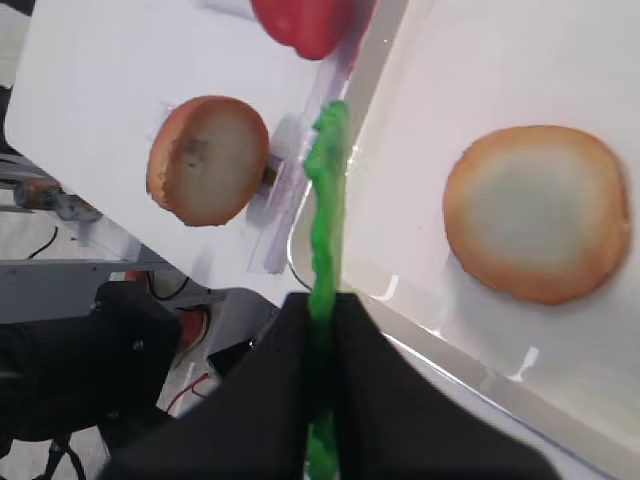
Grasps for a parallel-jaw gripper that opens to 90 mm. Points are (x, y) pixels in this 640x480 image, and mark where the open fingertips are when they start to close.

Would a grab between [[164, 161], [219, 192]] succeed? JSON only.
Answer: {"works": true}

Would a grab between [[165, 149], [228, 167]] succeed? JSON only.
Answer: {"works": true}

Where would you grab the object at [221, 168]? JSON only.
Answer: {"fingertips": [[182, 225], [200, 92]]}

